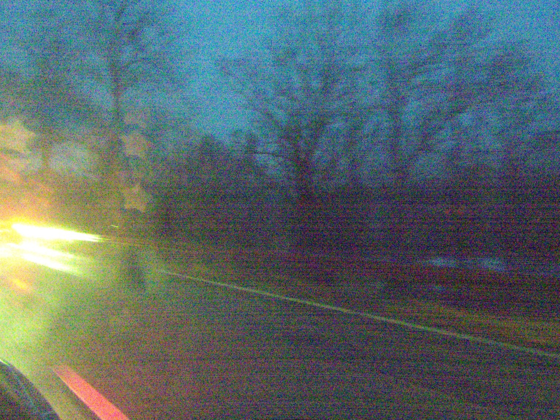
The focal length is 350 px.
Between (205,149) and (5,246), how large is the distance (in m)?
41.0

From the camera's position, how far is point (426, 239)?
3643 cm

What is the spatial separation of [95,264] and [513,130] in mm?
37348

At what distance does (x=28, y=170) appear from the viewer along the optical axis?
51.1 metres

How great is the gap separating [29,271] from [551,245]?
1221 inches

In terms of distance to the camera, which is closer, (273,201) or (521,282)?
(521,282)

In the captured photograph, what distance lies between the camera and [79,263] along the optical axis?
11389 millimetres

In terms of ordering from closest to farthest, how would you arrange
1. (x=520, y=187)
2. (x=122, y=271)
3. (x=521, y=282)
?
(x=122, y=271) < (x=521, y=282) < (x=520, y=187)

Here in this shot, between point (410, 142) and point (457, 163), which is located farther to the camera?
point (410, 142)

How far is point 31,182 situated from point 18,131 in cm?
737

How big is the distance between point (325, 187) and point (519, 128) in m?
19.9

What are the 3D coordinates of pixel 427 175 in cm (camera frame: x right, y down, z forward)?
(1379, -316, 3194)

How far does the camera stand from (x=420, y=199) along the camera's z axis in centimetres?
3074

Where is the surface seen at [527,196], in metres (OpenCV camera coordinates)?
(21.71, -1.15, 29.62)

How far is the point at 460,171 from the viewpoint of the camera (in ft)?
104

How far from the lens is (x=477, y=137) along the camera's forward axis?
39598 millimetres

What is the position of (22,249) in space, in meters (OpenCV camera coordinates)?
(-11.75, 1.73, 16.61)

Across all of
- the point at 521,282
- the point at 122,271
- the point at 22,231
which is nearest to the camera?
the point at 22,231

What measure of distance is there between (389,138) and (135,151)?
2360 cm

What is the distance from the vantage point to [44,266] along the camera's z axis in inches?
415

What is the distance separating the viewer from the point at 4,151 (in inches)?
2016

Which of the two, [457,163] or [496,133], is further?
[496,133]

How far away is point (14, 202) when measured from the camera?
49.6 m
